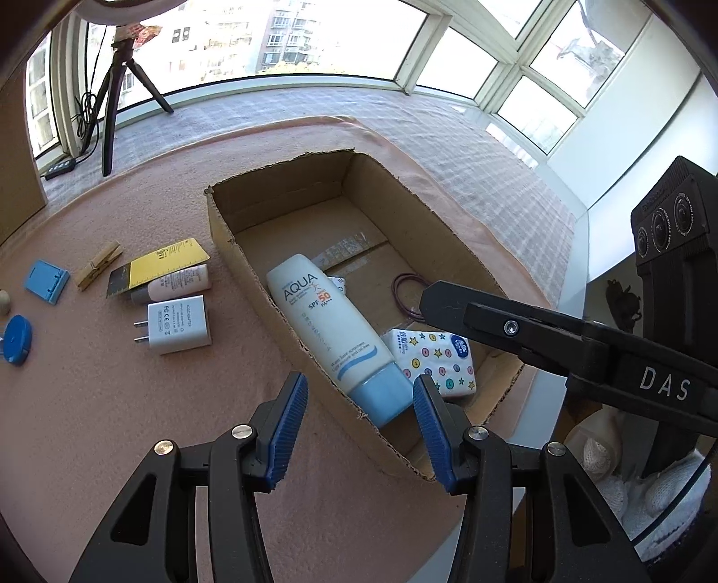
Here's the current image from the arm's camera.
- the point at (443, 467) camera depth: 7 centimeters
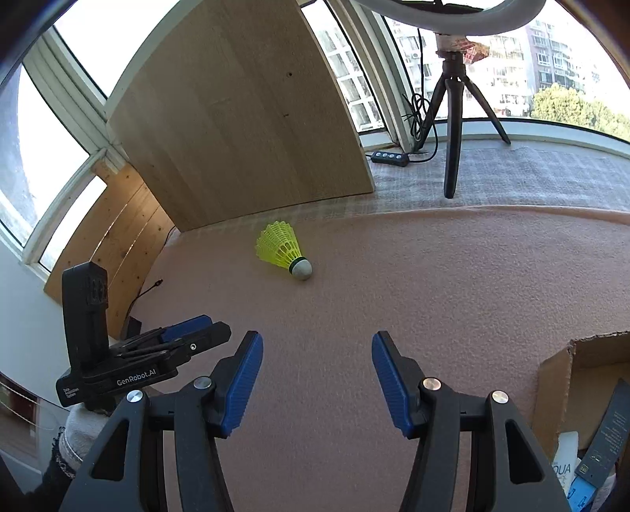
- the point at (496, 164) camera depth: 27 centimeters
